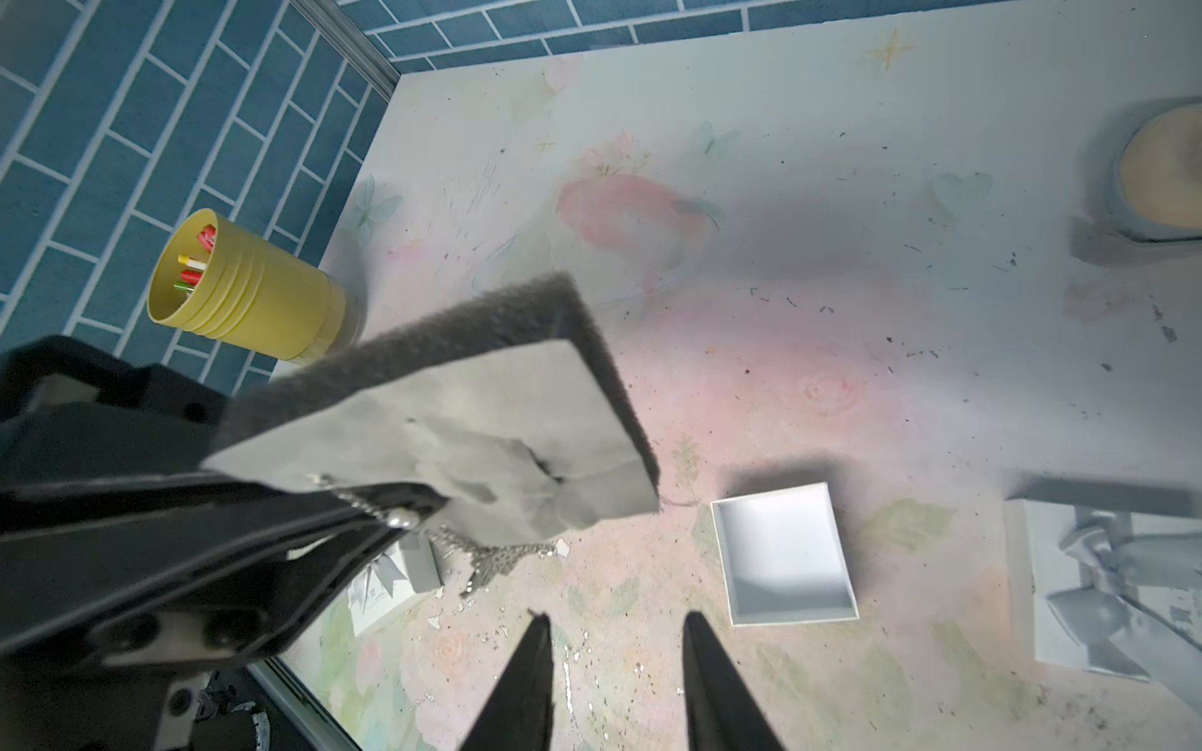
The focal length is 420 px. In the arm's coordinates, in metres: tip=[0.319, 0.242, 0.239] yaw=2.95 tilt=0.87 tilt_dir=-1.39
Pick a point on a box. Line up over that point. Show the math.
Box: at (786, 577)
Spot straight below the gripper: (740, 573)
Offset right in the image ≈ 0.029 m
Offset up in the image ≈ -0.002 m
Image right, in the arm's axes = (cos(yaw), sin(yaw)) = (cos(2.95), sin(2.95)) = (-0.982, 0.190)
Image up, in the arm's axes = (-sin(yaw), cos(yaw)) = (-0.190, -0.982)
Move = offset right × image right + offset up × image up = 0.029 × (-0.982, 0.190) + (-0.002) × (-0.190, -0.982) = (-0.028, 0.007) m
New position = tip + move = (0.319, 0.242) + (-0.028, 0.007) = (0.291, 0.249) m
Distance to move = √((-0.028)² + 0.007²) = 0.029 m
Lined up to begin with (within 0.02 m)? 0.029 ≥ 0.02, so no
